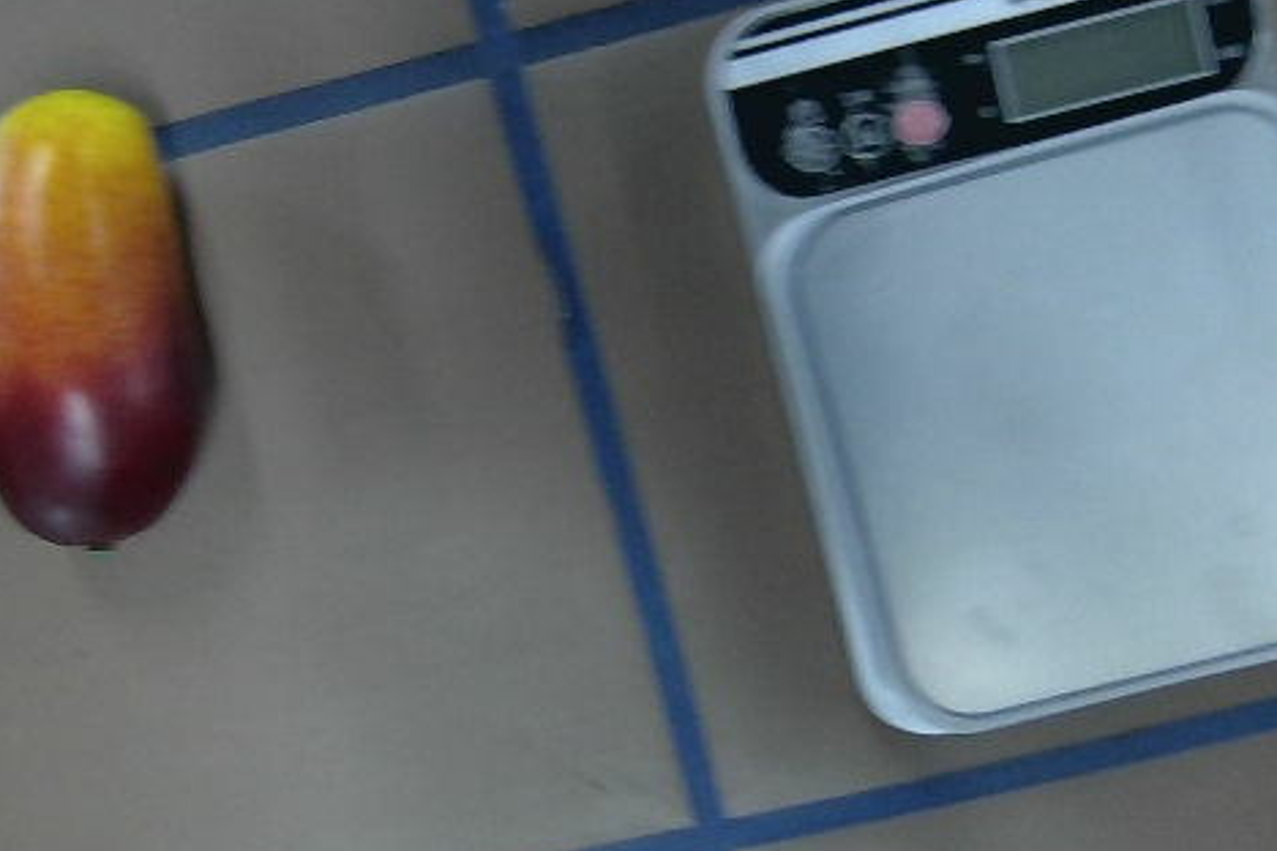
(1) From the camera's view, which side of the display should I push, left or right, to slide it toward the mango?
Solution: right
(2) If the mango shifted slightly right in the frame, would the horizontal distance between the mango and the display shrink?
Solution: yes
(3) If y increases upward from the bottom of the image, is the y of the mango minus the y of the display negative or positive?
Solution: negative
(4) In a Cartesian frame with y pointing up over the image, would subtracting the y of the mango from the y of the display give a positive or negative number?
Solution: positive
